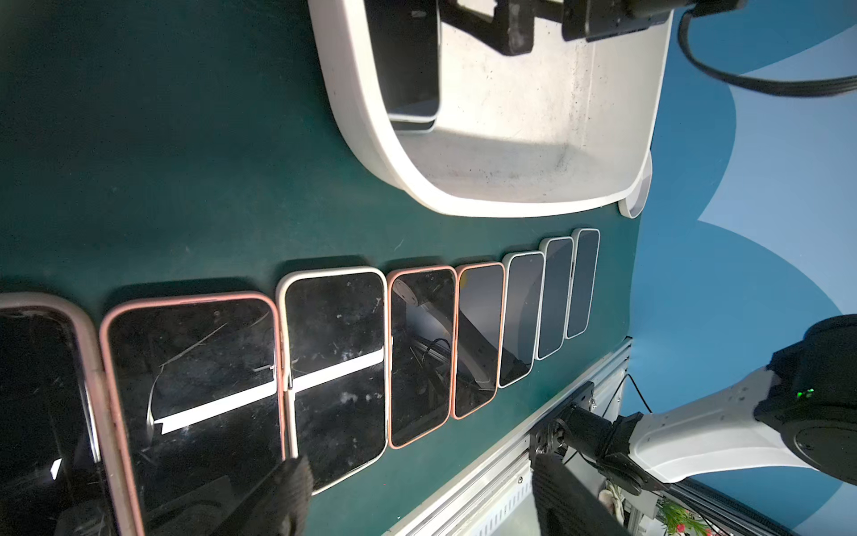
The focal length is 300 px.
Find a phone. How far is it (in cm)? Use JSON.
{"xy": [331, 304], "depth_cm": 20.3}
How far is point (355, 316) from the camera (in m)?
0.215
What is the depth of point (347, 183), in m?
0.201
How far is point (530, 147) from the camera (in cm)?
31.6
